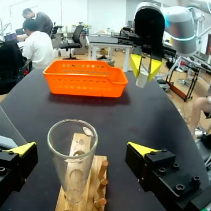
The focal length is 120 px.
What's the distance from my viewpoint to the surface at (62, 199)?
approx. 16.1 centimeters
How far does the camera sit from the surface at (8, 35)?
approx. 129.4 centimeters
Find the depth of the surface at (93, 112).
approx. 37.3 centimeters
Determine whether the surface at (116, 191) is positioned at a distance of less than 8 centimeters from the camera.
no
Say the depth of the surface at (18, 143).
approx. 20.4 centimeters
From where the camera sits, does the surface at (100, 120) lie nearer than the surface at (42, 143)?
no
